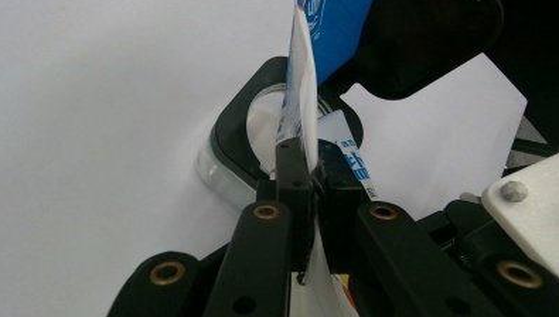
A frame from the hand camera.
I need the actual distance from point [92, 203] to point [23, 265], not the on-screen one. In mm, please.
Answer: 48
Which is closer to the camera if you compare point [428, 254] and point [194, 75]?
Answer: point [428, 254]
At what distance from the camera does point [23, 265] appear in mm?
Answer: 172
need distance point [428, 254] to point [3, 244]
In mm, please.
Answer: 219
From the viewpoint of this shot, is point [47, 85] under 100 millimeters away?
Answer: No
Let me know the depth of point [3, 244]. In mm, please.
Answer: 171
Compare point [348, 215] with point [92, 203]: which one is closer to the camera?
Answer: point [348, 215]
Give the 3D distance separating point [348, 215] and point [47, 85]. In mm, please.
Answer: 215
